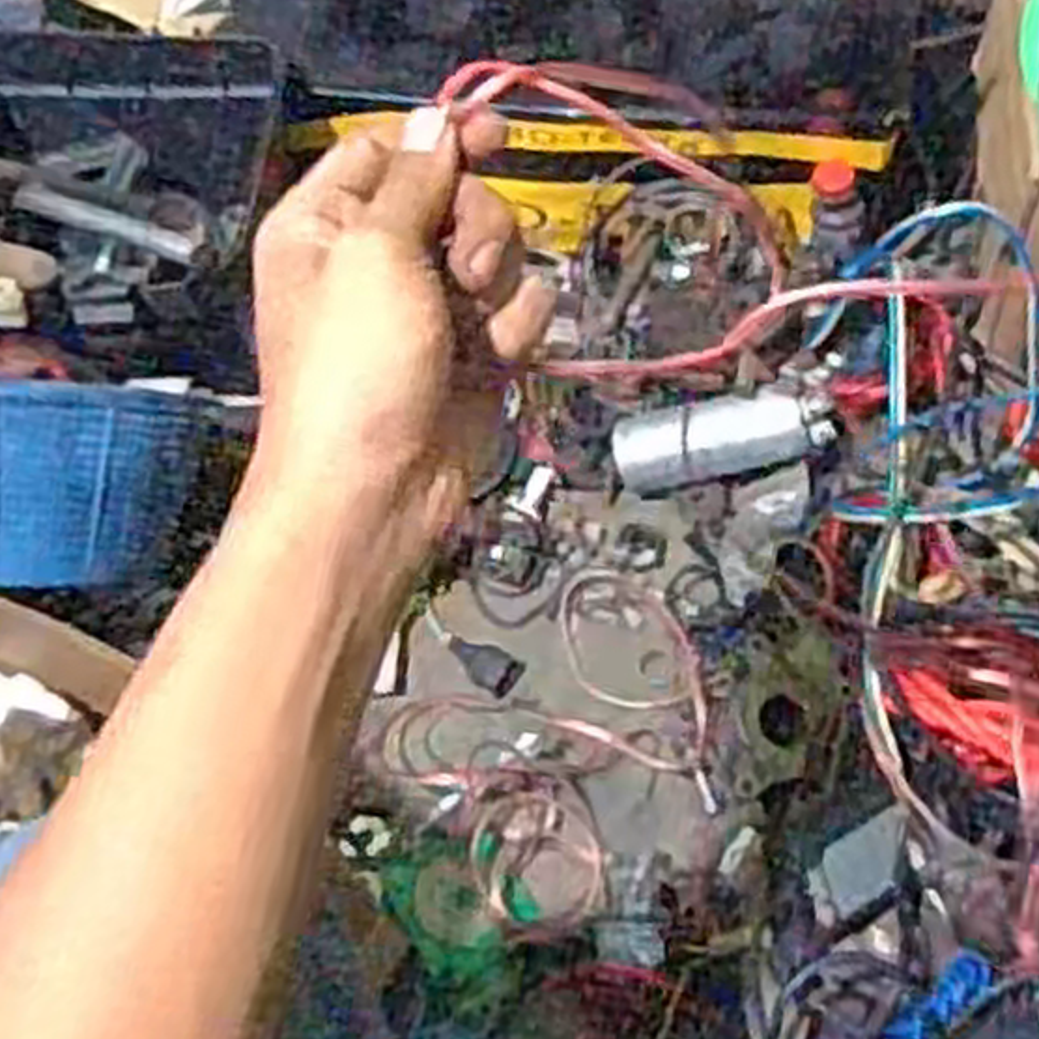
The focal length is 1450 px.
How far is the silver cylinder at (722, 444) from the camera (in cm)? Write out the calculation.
Opposite edges: (609, 462), (832, 417)
Real size: about 14.6 cm
Apparent size = sqrt((832 - 609)^2 + (462 - 417)^2) = 227 px
Distance from the camera = focal length * real size / apparent size = 1450 * 14.6 / 227 = 93.3 cm
